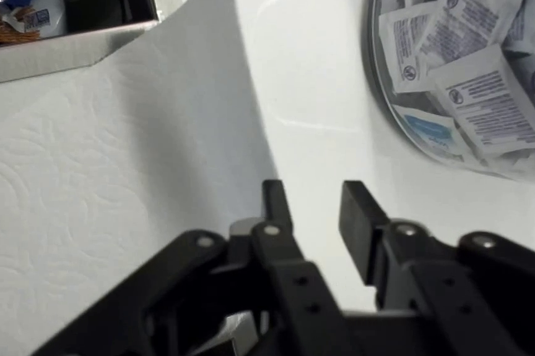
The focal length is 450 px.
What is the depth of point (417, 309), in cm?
10.0
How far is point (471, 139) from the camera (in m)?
0.28
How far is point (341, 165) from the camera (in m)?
0.33
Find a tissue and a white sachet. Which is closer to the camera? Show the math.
Tissue: at (129, 163), depth: about 27.7 cm
White sachet: at (482, 95), depth: about 24.9 cm
Compare the depths: 24.9 < 27.7
Answer: white sachet
